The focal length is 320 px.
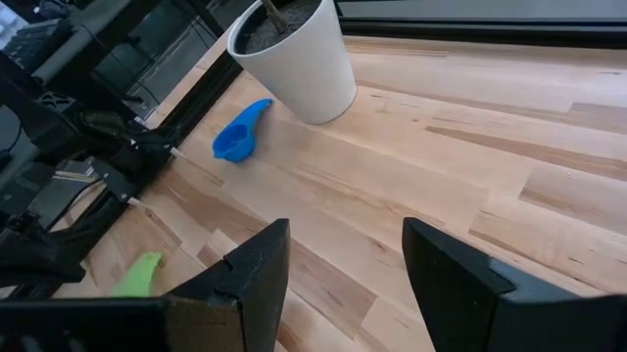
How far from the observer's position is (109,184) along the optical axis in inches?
21.83

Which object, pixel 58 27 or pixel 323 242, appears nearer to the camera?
pixel 323 242

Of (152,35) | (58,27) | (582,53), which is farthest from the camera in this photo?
(152,35)

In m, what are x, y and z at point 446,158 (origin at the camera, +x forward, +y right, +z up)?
(0.326, 0.131, 0.019)

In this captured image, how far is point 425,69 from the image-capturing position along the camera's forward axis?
0.404 m

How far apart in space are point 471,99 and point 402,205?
0.146 metres

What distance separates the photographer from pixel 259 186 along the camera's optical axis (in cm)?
42.7

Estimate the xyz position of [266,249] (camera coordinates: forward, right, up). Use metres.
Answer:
(0.079, -0.013, -0.018)

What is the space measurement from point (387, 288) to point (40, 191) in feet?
1.098

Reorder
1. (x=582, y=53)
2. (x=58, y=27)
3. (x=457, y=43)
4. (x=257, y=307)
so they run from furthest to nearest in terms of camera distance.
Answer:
(x=58, y=27)
(x=457, y=43)
(x=582, y=53)
(x=257, y=307)

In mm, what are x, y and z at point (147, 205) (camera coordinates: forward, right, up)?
(520, -281, -47)

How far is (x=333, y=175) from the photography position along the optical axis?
38.0 cm

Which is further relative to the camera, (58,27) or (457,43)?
(58,27)

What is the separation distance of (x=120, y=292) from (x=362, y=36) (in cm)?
51.6

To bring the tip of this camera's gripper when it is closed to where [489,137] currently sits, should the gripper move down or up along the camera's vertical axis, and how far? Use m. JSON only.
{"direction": "up", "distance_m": 0.058}

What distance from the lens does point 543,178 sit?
0.901 ft

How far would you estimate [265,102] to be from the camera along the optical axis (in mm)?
509

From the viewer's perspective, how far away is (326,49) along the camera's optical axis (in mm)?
346

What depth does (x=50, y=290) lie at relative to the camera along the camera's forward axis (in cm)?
50.2

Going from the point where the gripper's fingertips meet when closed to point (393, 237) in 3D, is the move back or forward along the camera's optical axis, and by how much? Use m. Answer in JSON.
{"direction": "forward", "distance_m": 0.198}

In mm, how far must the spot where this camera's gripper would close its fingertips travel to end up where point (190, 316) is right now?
73

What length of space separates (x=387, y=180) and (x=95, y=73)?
85.6 centimetres

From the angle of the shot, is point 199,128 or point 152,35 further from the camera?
point 152,35

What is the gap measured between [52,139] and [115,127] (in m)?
0.081

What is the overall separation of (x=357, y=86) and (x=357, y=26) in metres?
0.129

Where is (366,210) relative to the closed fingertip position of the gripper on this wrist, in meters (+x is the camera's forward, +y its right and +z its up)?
(0.227, 0.040, -0.017)

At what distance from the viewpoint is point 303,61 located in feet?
1.113
